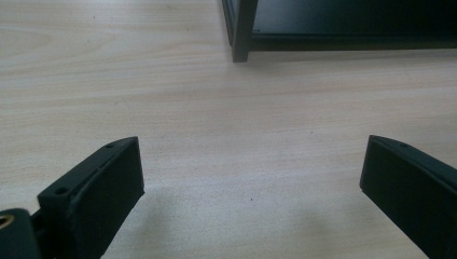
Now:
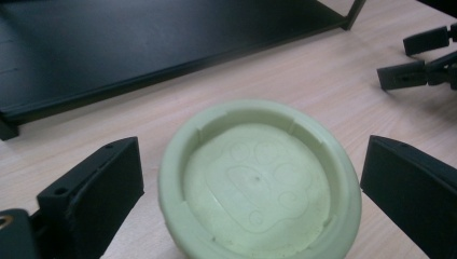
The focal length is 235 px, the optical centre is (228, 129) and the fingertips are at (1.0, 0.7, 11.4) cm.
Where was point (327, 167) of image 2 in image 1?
out of view
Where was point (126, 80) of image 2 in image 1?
[364, 35]
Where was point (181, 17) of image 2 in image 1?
out of view
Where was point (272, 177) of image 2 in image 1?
out of view
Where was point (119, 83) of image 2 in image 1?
[356, 36]
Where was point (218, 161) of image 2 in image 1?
out of view
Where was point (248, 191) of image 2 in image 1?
out of view
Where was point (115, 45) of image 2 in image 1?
out of view
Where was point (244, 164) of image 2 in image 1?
out of view
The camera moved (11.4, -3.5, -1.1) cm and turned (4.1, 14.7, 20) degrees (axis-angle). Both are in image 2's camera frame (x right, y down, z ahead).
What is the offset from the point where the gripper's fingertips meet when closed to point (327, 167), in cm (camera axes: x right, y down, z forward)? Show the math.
Same point in image 1: out of view, so can't triangulate
Depth: about 10.3 cm
Right of the camera = (x - centre x) * depth / focal length = (327 - 228) * 10.3 / 235 = 4.3 cm
Down from the camera = (y - centre y) * depth / focal length = (167 - 129) * 10.3 / 235 = 1.7 cm
Offset = (right, down, depth) - fingertips = (4.3, 1.7, 10.3) - (1.0, 0.7, 11.4) = (3.3, 1.0, -1.1) cm
Is that point where the fingertips would close? maybe
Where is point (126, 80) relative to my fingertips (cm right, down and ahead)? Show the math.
Same point in image 1: (364, 35)
Lens distortion: small
Without the rotation = (364, 35) rotated by (-4.1, -14.7, -20) degrees = (259, 35)
Shift in x = 259 - 126 = 133 px
Pixels from centre = 259 - 228 = 31 px
Depth = (focal length * move right - pixels from centre * move ahead) / shift = (235 * 11.4 - 31 * (-1.1)) / 133 = (2679 - (-34.1)) / 133 = 2713.1 / 133 = 20.4 cm
Right of the camera = (x - centre x) * depth / focal length = (126 - 228) * 20.4 / 235 = -8.9 cm
Down from the camera = (y - centre y) * depth / focal length = (80 - 129) * 20.4 / 235 = -4.3 cm
Offset = (right, down, depth) - fingertips = (-8.9, -4.3, 20.4) - (1.0, 0.7, 11.4) = (-9.9, -5.0, 9.0) cm
Is that point where the fingertips would close? no
